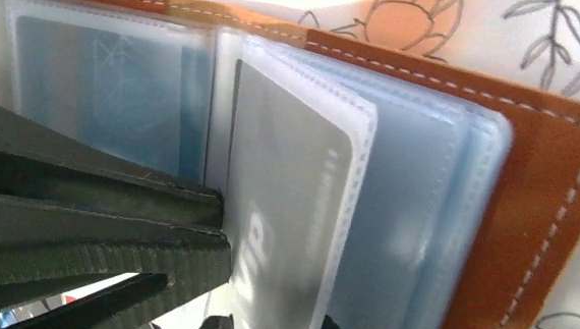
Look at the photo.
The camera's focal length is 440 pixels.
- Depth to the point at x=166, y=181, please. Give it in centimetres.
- 11.0 cm
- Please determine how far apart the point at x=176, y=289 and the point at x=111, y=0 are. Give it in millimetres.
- 74 mm
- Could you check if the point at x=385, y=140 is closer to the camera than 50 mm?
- nope
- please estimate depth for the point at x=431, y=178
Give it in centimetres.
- 7.9 cm
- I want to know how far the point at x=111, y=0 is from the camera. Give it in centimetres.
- 11.0 cm
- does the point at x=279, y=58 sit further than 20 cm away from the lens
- nope
